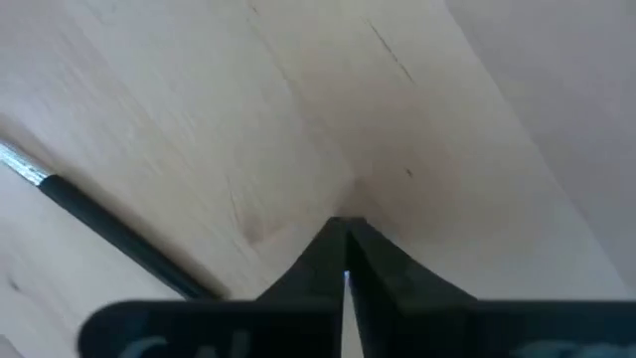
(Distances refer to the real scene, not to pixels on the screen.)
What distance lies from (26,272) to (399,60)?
16.8 cm

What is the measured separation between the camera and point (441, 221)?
95 millimetres

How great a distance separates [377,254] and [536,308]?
4.3 centimetres

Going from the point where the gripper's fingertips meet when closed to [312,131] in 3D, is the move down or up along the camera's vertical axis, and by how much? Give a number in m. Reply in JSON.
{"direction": "up", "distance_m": 0.033}

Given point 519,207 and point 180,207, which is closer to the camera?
point 519,207

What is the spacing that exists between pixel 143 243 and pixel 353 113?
3.45 inches

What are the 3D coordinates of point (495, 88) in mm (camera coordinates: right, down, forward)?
(46, -24, 82)

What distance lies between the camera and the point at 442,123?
0.087 meters

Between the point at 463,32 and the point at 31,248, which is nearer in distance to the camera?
the point at 463,32

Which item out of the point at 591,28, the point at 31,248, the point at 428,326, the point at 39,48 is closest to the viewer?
the point at 428,326

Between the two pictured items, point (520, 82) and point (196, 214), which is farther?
point (196, 214)

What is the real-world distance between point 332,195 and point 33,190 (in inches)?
4.50

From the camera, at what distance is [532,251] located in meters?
0.092

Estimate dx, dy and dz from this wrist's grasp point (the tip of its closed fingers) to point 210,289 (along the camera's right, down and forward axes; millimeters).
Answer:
(-50, 22, 9)

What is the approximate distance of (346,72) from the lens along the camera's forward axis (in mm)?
88

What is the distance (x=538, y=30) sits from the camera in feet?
0.253

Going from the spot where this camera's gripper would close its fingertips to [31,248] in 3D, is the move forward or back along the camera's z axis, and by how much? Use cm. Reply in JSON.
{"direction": "forward", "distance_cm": 2.1}

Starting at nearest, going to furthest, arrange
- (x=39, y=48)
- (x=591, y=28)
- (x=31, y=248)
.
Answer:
(x=591, y=28), (x=39, y=48), (x=31, y=248)

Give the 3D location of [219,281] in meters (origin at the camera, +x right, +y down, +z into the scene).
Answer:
(-0.035, 0.037, 0.117)

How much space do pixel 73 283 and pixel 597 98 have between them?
0.187 metres

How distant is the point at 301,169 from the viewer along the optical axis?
9.8cm

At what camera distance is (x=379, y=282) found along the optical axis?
0.220 feet

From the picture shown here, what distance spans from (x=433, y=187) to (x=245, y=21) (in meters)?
0.070

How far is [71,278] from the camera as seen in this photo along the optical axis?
0.131 meters

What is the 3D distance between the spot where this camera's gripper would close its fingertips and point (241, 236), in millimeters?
36

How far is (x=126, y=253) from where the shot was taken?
0.385 feet

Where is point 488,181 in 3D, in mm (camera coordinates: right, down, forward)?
(47, 0, 89)
